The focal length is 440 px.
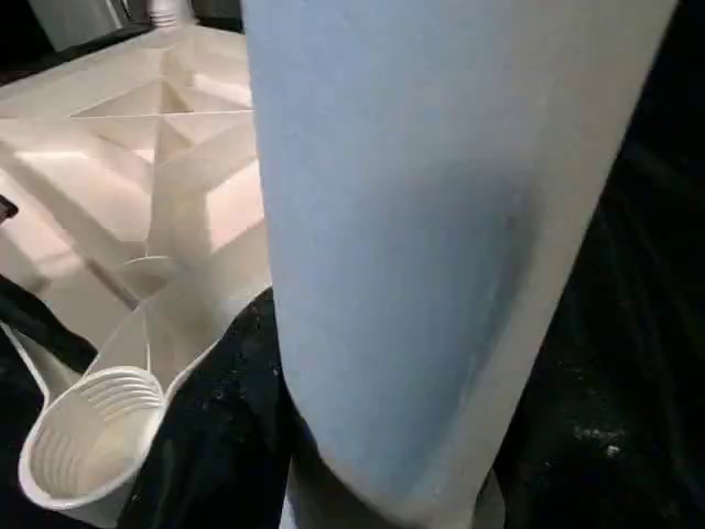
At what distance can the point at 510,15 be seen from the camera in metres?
0.04

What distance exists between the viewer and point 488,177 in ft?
0.15

